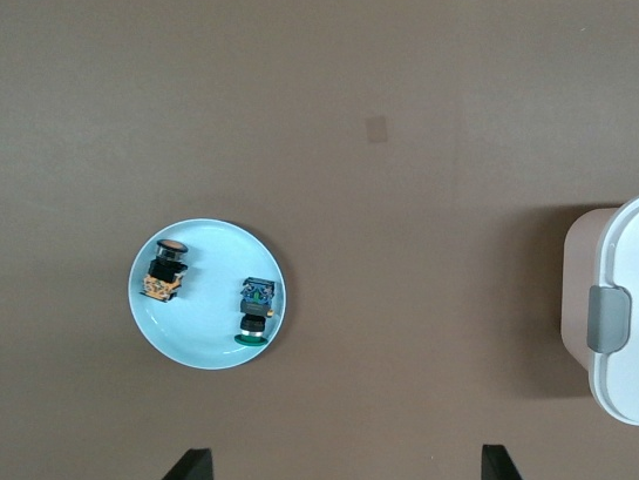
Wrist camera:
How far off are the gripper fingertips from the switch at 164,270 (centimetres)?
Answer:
43.5
